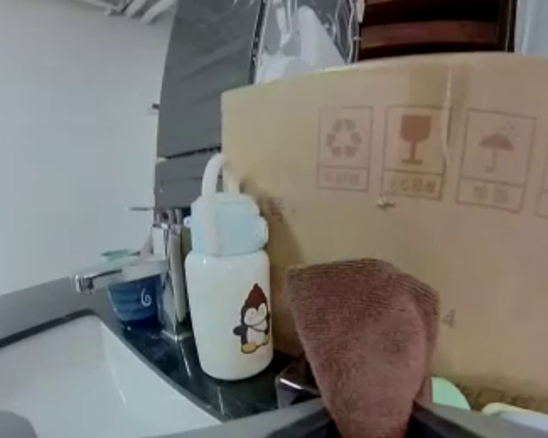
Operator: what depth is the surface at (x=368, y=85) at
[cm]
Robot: 19.2 centimetres
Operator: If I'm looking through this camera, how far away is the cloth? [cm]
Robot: 8.0 centimetres
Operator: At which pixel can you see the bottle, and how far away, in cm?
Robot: (x=231, y=300), 24.2 centimetres
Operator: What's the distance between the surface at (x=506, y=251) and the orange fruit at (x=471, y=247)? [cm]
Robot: This photo doesn't show any orange fruit.
